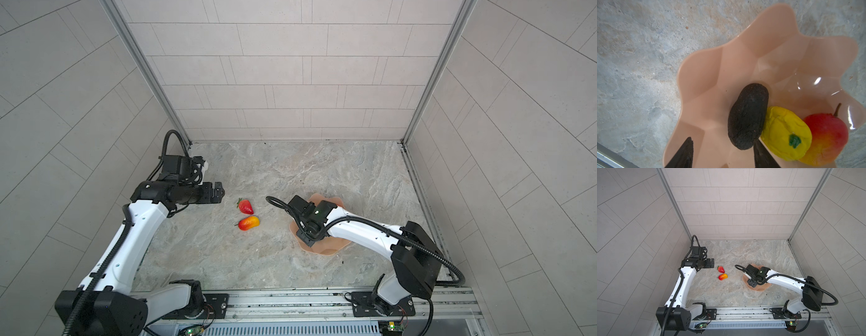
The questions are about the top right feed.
fingertip plane to the dark avocado seen at <748, 116> (cm): 3.1
lateral correction for the dark avocado seen at <748, 116>: right
the yellow citrus seen at <786, 133> ahead of fingertips along the tool axis (cm): 1.7
required lateral move for the yellow citrus seen at <786, 133>: right
